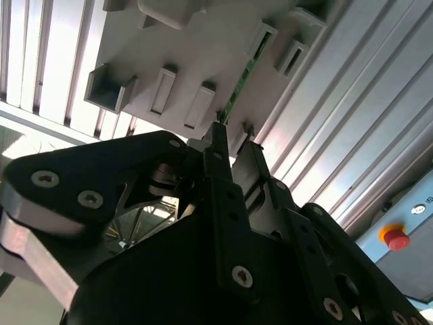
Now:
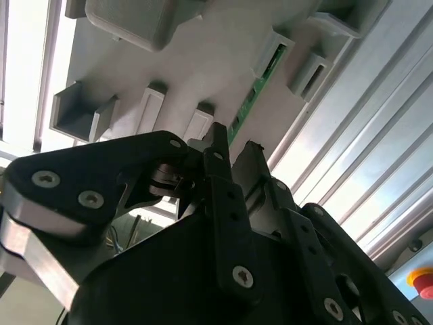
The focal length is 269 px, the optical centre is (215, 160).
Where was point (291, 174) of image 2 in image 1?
[279, 143]
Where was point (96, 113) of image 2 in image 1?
[122, 87]
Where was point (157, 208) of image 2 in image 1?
hidden
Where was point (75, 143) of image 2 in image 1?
[100, 117]
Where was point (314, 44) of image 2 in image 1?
[295, 33]
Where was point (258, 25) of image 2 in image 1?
[250, 17]
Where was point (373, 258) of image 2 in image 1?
[352, 222]
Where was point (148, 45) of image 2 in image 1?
[176, 23]
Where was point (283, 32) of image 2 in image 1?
[270, 23]
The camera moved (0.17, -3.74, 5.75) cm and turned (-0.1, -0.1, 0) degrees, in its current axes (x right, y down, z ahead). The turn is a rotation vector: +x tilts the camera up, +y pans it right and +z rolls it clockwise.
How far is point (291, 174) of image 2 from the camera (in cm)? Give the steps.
Same point in image 1: (279, 143)
Lens distortion: small
With the camera's turn undone = (279, 143) rotated by (0.1, 0.1, 0) degrees = (280, 143)
Disparity in y = 143 - 174 = -31 px
Pixels from centre = 143 - 160 = -17 px
Depth = (focal length × move down - pixels from centre × move ahead) / disparity = (269 × (-3.74) - (-17) × 5.75) / (-31) = (-1006.06 - (-97.75)) / (-31) = -908.31 / (-31) = 29.3 cm
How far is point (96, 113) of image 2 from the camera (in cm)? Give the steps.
Same point in image 1: (122, 87)
Lens distortion: small
With the camera's turn undone = (122, 87) rotated by (0.1, 0.1, 0) degrees = (122, 87)
Disparity in x = 122 - 96 = 26 px
Pixels from centre = 122 - 215 = -93 px
Depth = (focal length × move right - pixels from centre × move ahead) / disparity = (269 × 0.17 - (-93) × 5.75) / 26 = (45.73 - (-534.75)) / 26 = 580.48 / 26 = 22.3 cm
